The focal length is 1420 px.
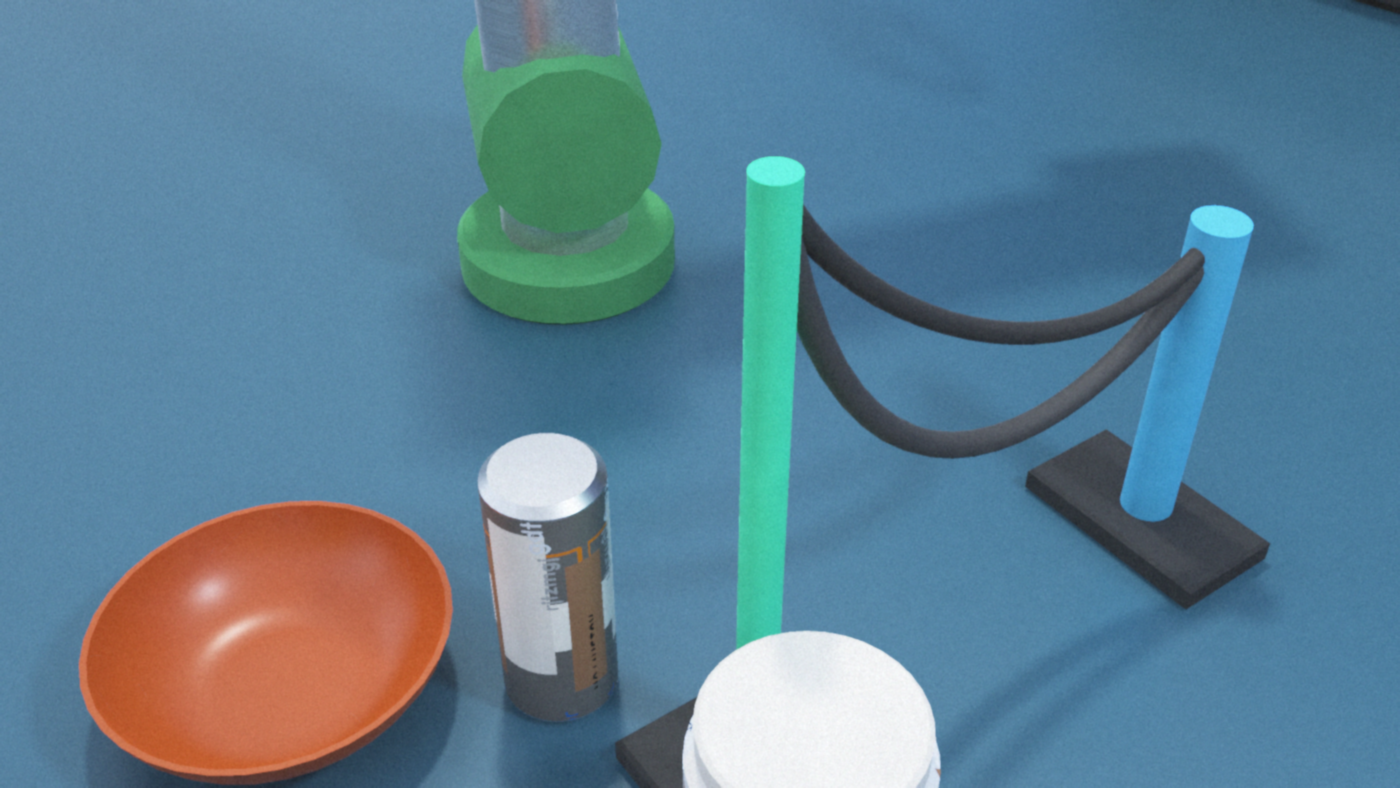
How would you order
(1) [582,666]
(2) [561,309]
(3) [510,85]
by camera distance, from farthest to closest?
(2) [561,309] → (3) [510,85] → (1) [582,666]

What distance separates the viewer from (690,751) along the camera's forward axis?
1.623 ft

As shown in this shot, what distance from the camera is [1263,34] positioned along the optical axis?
1.218m

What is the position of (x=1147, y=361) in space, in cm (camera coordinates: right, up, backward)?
(27.0, 2.0, -85.9)

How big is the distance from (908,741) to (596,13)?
1.579 ft

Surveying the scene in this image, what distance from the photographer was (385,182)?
1.025 meters

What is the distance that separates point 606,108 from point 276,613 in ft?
1.089

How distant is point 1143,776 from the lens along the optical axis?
0.625 metres

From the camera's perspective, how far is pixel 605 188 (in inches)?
33.19

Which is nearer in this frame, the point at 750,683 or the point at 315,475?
the point at 750,683

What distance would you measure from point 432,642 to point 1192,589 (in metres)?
0.366

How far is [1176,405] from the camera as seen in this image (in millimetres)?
682

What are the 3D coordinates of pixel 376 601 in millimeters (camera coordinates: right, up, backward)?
(-157, -101, -690)

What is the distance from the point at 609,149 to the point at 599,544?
1.027ft

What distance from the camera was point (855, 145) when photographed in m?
1.067

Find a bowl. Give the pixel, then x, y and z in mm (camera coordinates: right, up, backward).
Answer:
(266, 642), at (-208, -119, -680)

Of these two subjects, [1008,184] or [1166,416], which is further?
[1008,184]

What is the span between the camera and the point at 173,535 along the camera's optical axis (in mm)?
743
